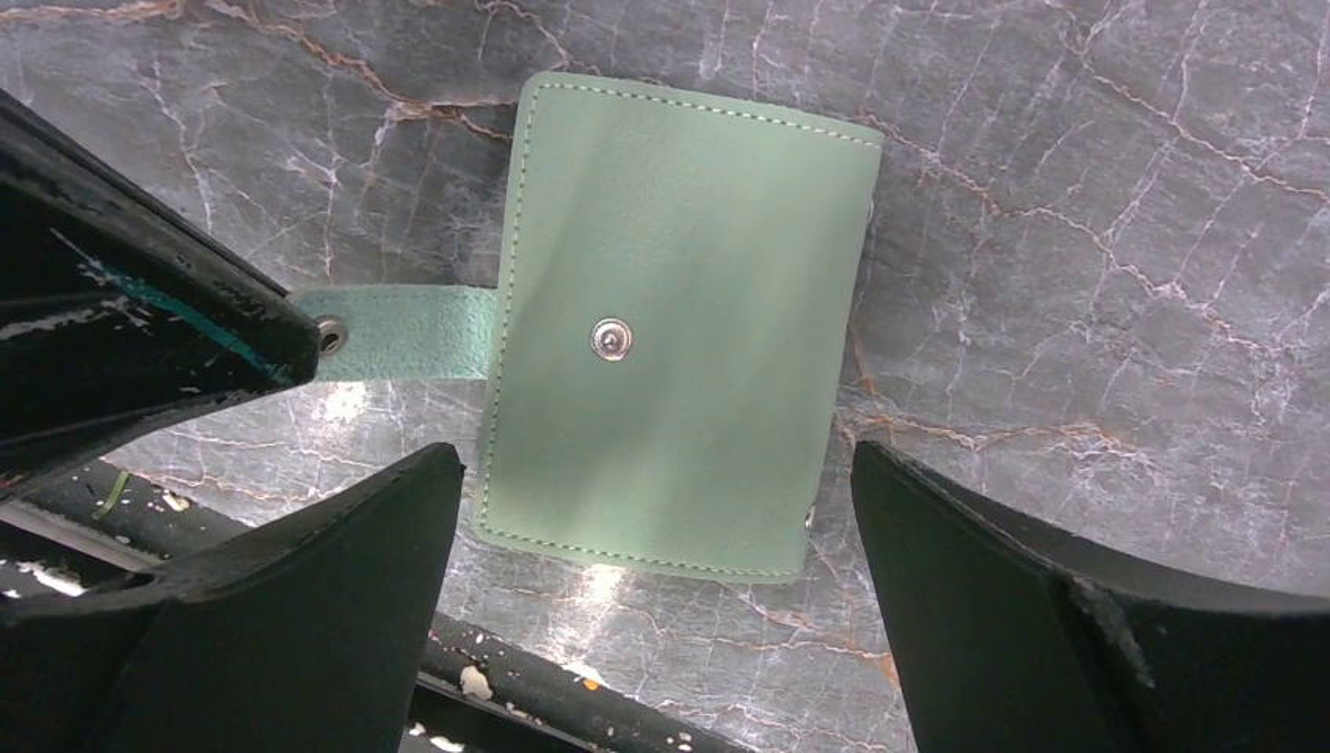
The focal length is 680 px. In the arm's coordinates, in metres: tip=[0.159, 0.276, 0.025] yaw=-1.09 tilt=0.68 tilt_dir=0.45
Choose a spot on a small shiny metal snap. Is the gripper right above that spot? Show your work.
Small shiny metal snap: at (612, 336)
Where the gripper would land: (656, 455)
Error right in the picture ≈ -0.009 m
Error up in the picture ≈ 0.027 m
Picture right, in the arm's axes = (cos(yaw), sin(yaw)) = (cos(-1.09), sin(-1.09)) = (0.462, -0.887)
Picture up, in the arm's axes = (-sin(yaw), cos(yaw)) = (0.887, 0.462)
Move = error right × picture right + error up × picture up = -0.009 × (0.462, -0.887) + 0.027 × (0.887, 0.462) = (0.020, 0.020) m
Target = tip + move = (0.159, 0.276) + (0.020, 0.020) = (0.179, 0.296) m
Distance to move = √(0.020² + 0.020²) = 0.028 m
Lined up (within 0.02 m)? 0.028 ≥ 0.02, so no
